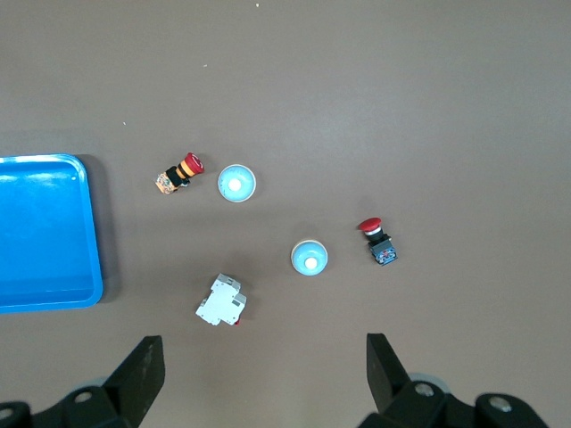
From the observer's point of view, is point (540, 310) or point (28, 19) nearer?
point (28, 19)

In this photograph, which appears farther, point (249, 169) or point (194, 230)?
point (194, 230)

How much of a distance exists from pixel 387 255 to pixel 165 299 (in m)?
0.403

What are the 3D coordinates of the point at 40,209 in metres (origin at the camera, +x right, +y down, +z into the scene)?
(-0.428, -0.009, 0.593)

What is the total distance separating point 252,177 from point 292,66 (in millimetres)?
196

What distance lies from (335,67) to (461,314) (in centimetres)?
50.1

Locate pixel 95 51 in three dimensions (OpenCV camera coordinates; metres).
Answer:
(-0.316, -0.270, 0.561)

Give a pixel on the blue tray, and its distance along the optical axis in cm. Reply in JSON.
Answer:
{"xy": [45, 232], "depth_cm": 60.0}

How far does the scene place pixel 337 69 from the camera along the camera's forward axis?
0.573m

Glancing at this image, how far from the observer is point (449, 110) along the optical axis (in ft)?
1.920

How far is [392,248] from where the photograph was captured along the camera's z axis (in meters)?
0.591

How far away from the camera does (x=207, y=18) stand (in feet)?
1.828

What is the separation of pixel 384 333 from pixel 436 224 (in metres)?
0.224

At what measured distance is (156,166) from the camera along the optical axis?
59.0 cm

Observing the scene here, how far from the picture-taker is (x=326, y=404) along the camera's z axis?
2.170 ft

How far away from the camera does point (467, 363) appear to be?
654mm

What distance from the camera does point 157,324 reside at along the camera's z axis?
631 millimetres
